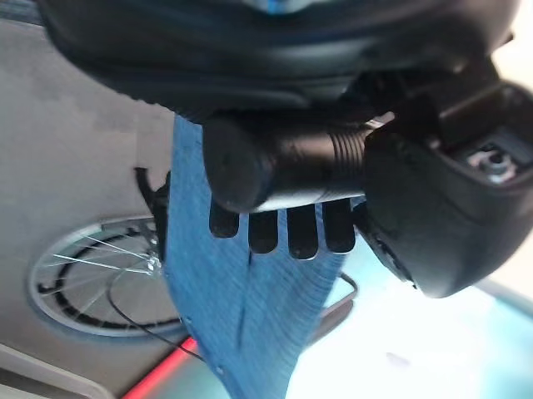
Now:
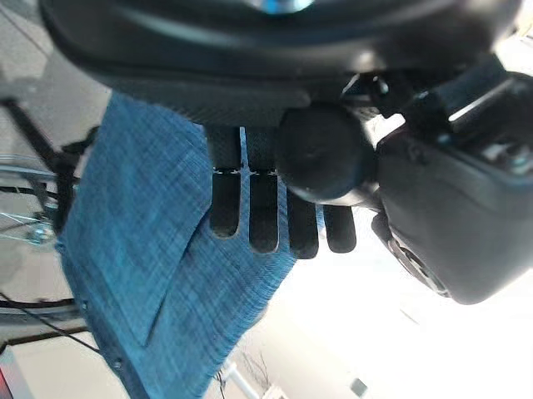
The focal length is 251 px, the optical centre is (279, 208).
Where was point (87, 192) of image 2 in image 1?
[175, 227]
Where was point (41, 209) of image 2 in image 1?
[149, 246]
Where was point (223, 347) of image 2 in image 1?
[292, 349]
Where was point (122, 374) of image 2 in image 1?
[225, 379]
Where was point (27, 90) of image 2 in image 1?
[127, 157]
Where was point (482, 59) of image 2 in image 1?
on the gripper
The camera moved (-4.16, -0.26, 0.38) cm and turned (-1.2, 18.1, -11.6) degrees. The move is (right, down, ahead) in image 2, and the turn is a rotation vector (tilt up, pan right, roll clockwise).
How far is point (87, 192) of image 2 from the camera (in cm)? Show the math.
In image 1: (175, 227)
Lens distortion: small
Without the rotation = (175, 227) rotated by (1.2, -18.1, 11.6) degrees = (63, 190)
Disparity in x = 63 - 87 = -24 px
Pixels from centre = 63 - 279 = -216 px
Depth = (focal length * move right - pixels from centre * move ahead) / disparity = (251 * (-4.16) - (-216) * 0.38) / (-24) = (-1044.16 - (-82.08)) / (-24) = -962.08 / (-24) = 40.1 cm
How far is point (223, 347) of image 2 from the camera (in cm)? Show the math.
In image 1: (292, 349)
Lens distortion: small
Without the rotation = (292, 349) rotated by (1.2, -18.1, 11.6) degrees = (182, 341)
Disparity in x = 182 - 223 = -41 px
Pixels from centre = 182 - 279 = -97 px
Depth = (focal length * move right - pixels from centre * move ahead) / disparity = (251 * (-4.16) - (-97) * 0.38) / (-41) = (-1044.16 - (-36.86)) / (-41) = -1007.3 / (-41) = 24.6 cm
